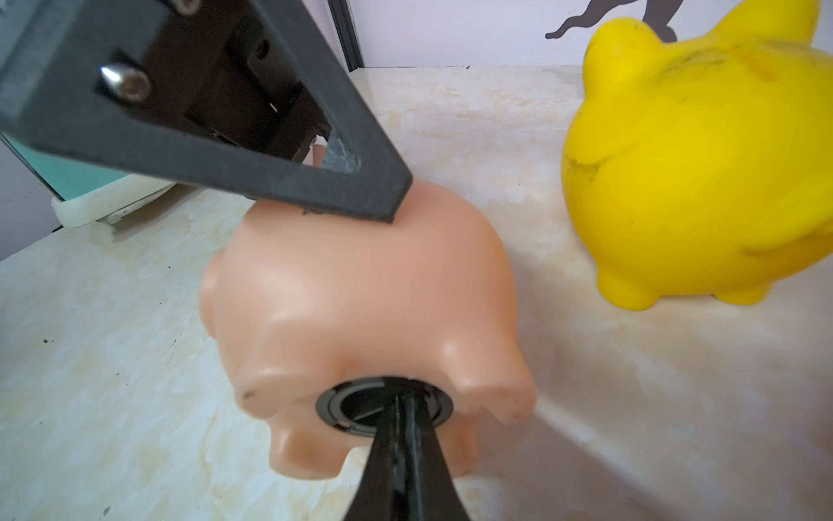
How far off is the black round belly plug at (336,406) from whoever took this picture? Report lengths in inches.
3.5 inches.

In image terms, is the black round belly plug at (336,406) left of the end effector? True or false?
True.

How far do you have to raise or lower the gripper, in its own frame, to point straight at the black round belly plug at (336,406)? Report lengths in inches.
Up: 0.3 inches.

